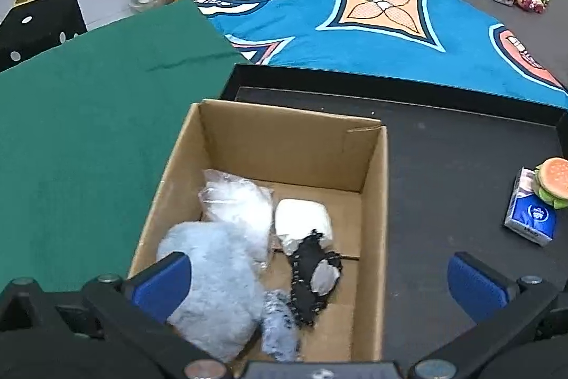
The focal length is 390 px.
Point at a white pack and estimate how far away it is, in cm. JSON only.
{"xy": [304, 223], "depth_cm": 31.6}
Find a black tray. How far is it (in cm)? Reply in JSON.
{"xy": [462, 158], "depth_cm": 41.8}
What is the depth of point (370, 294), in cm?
25.5
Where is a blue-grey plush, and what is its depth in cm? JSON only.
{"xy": [213, 284], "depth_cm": 23.1}
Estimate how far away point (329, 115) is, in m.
0.307
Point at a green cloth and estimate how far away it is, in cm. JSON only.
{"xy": [34, 147], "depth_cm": 40.5}
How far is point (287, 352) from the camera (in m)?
0.247
